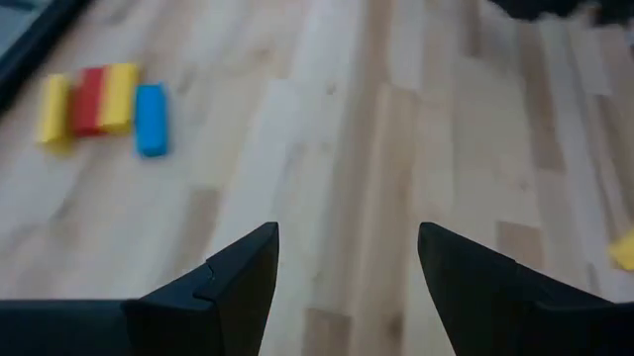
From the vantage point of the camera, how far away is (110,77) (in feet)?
1.029

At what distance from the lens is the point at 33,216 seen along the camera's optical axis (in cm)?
26.5

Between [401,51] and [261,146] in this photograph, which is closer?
[261,146]

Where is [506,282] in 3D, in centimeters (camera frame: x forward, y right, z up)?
(6.4, 3.8, -2.0)

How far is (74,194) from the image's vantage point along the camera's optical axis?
277 mm

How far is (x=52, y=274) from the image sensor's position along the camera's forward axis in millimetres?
249

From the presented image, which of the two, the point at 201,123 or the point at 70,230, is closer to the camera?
the point at 70,230

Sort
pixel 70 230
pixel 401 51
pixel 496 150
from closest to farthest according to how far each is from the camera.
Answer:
pixel 70 230
pixel 496 150
pixel 401 51

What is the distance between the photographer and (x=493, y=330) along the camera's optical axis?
0.220 feet

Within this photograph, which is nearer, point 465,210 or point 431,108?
point 465,210

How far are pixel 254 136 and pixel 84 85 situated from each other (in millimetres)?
169

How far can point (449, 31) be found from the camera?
42.8 centimetres

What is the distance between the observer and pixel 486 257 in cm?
7.7

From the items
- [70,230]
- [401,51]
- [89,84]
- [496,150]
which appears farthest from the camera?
[401,51]

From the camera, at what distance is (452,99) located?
37.8 cm

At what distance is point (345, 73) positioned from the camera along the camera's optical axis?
373 millimetres

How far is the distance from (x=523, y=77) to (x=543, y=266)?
0.245 metres

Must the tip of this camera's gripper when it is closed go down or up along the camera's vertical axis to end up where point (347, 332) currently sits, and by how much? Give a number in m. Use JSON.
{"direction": "down", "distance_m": 0.104}

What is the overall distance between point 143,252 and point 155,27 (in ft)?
0.863

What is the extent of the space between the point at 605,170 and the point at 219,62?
0.455 meters

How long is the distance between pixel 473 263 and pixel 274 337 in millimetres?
217

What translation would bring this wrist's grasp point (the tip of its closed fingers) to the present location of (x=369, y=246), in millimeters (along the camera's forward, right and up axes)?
(182, 35, -40)

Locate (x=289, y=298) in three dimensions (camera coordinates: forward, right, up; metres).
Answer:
(0.264, -0.025, -0.096)

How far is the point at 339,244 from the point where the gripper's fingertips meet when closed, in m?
0.183

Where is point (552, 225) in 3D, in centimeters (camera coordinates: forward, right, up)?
(32.4, 23.7, -4.5)

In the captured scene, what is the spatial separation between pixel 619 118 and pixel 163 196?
537mm

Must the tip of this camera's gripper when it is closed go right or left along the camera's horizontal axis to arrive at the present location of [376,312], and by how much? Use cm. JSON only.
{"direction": "right", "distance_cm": 3.8}
